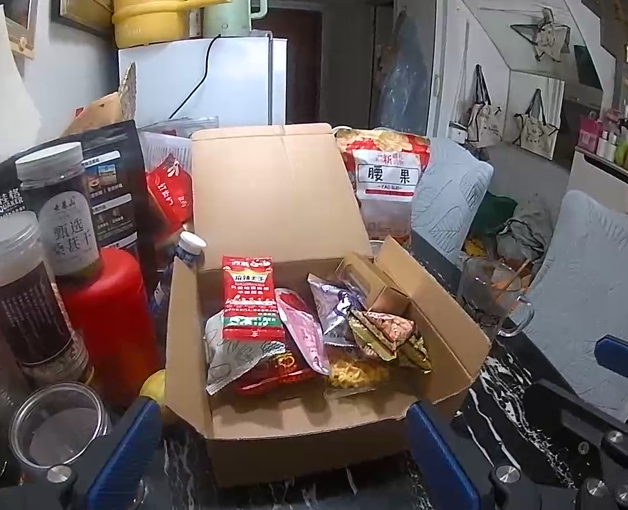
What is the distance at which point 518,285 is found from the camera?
418mm

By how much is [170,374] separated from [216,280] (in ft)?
0.648

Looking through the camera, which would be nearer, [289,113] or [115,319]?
[115,319]

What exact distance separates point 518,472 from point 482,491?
1.3cm

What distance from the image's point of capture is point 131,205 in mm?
375

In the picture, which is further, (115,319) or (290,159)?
(290,159)

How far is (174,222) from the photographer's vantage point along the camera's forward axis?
426 mm

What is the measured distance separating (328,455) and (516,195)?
240.4cm

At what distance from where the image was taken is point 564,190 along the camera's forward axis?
1.771 m

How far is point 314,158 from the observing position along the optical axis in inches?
20.97

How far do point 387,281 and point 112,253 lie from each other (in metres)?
0.310

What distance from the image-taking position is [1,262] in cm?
15.8

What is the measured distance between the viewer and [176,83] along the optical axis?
0.908m

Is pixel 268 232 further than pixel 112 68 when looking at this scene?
No

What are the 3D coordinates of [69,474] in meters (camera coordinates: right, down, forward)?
(-0.059, 0.052, 0.058)

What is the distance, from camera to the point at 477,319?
0.416 m

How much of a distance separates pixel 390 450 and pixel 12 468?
32.5 centimetres

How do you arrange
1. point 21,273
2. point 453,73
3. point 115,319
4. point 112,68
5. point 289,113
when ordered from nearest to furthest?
point 21,273, point 115,319, point 112,68, point 453,73, point 289,113

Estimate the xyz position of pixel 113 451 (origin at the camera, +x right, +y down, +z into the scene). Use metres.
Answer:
(-0.053, 0.051, 0.072)

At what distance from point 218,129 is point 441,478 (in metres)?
0.553

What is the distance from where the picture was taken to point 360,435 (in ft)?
0.818

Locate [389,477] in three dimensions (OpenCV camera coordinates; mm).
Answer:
(76, 204, 279)

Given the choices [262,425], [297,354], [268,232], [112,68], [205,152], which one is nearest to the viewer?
[262,425]
